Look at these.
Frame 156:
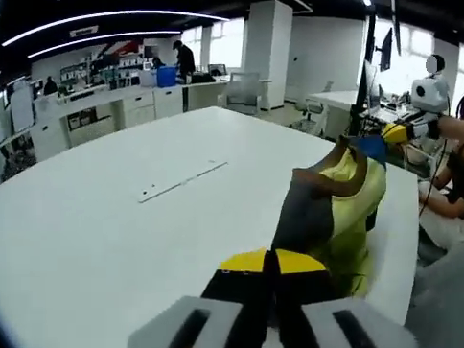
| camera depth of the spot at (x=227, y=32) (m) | 5.02 |
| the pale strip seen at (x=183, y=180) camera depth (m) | 0.53 |
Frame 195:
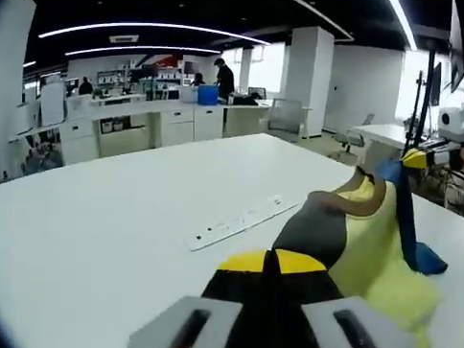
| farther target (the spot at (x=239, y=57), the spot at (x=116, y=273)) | spot at (x=239, y=57) |
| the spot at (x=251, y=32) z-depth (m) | 4.47 |
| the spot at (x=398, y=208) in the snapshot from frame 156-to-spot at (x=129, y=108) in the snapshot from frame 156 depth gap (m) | 1.58 |
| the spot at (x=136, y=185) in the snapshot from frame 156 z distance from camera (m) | 0.51 |
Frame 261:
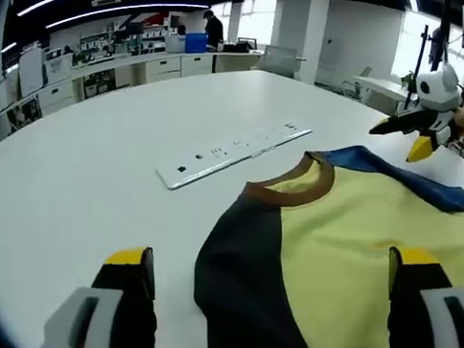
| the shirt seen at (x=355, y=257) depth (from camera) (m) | 0.15 |
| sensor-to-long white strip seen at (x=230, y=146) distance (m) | 0.31 |
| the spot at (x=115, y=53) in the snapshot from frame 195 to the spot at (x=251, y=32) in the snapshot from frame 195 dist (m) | 4.38 |
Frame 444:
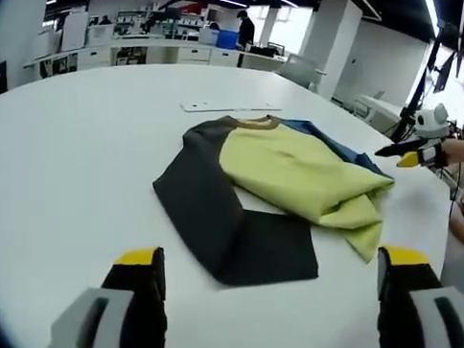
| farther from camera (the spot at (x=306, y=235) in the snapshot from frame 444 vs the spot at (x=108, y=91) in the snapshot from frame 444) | spot at (x=108, y=91) in the snapshot from frame 444 |
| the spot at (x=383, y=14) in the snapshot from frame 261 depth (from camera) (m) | 2.43 |
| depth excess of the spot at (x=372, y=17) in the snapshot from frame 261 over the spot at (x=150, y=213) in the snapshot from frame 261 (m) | 2.46 |
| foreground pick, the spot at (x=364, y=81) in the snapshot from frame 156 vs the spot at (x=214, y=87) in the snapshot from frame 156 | spot at (x=364, y=81) in the snapshot from frame 156 |
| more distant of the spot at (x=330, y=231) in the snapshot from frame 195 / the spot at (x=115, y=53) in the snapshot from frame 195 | spot at (x=115, y=53) in the snapshot from frame 195 |
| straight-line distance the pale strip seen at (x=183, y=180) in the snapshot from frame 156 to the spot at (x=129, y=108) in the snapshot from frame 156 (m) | 1.92 |
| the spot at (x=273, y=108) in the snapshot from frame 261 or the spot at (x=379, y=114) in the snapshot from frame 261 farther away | spot at (x=379, y=114) in the snapshot from frame 261 |
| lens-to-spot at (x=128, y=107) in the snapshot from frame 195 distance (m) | 2.17 |
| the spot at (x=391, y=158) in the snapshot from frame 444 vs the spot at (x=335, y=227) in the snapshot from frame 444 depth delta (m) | 0.26 |
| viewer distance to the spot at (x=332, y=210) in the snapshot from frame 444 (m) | 0.24 |
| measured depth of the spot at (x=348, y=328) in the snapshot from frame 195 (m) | 0.04 |
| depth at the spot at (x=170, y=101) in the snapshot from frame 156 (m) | 2.31 |
